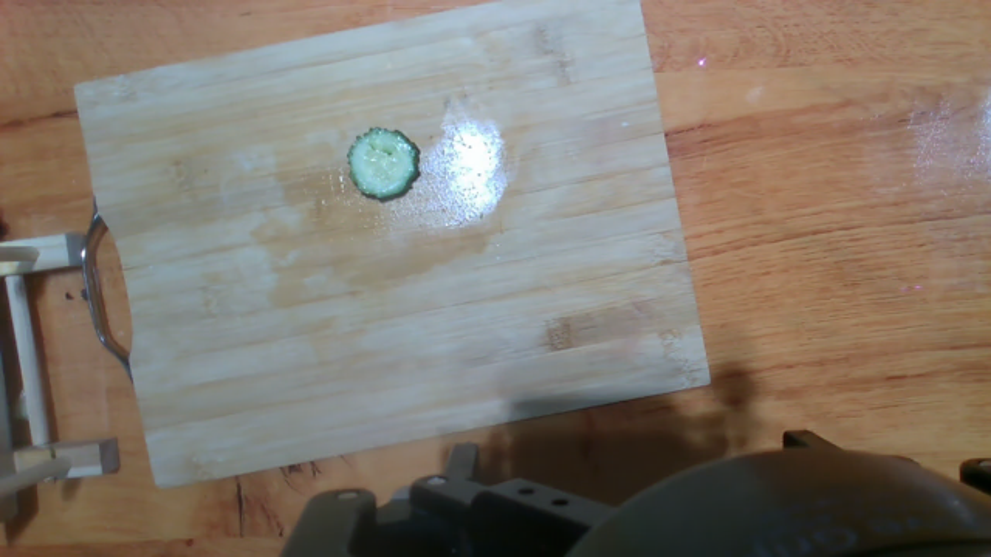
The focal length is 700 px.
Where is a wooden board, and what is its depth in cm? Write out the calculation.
Location: (356, 322)
Endpoints: (127, 284), (670, 180)
Span in the image = √((670 − 127)² + (284 − 180)²) = 553 px
Physical span ≈ 32.3 cm
Depth = focal length × physical span ÷ span in the image = 700 × 32.3 ÷ 553 = 40.9 cm
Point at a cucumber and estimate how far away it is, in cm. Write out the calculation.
Location: (383, 155)
Endpoints: (358, 138), (408, 189)
Span in the image = √((408 − 358)² + (189 − 138)²) = 71 px
Physical span ≈ 3.9 cm
Depth = focal length × physical span ÷ span in the image = 700 × 3.9 ÷ 71 = 38.5 cm
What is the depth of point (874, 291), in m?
0.423
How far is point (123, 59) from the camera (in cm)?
42.3
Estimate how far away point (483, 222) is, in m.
0.409
